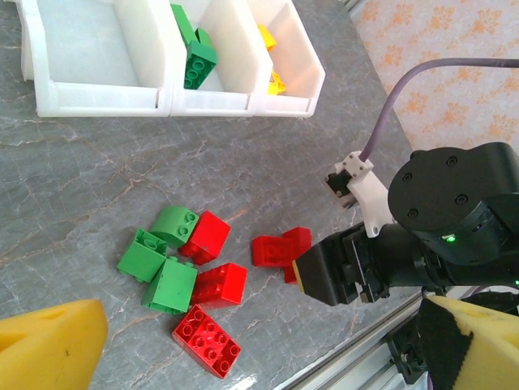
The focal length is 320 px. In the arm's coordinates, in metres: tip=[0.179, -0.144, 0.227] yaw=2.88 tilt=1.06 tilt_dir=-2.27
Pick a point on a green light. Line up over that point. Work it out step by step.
Green light: pixel (451, 238)
Where the gripper would land: (96, 339)
Gap right in the image ≈ 0.136 m
Gap up in the image ≈ 0.049 m
Image right, in the arm's axes = (cos(yaw), sin(yaw)) = (cos(2.88), sin(2.88)) = (-0.966, 0.259)
Image up, in the arm's axes = (-sin(yaw), cos(yaw)) = (-0.259, -0.966)
Move = gap right × image right + gap up × image up = 0.136 × (-0.966, 0.259) + 0.049 × (-0.259, -0.966) = (-0.144, -0.012) m
Goal = tip + move = (0.179, -0.144) + (-0.144, -0.012) = (0.035, -0.156) m
Length of the move = √((-0.144)² + (-0.012)²) = 0.144 m
Already lined up (within 0.02 m)? 0.144 ≥ 0.02, so no
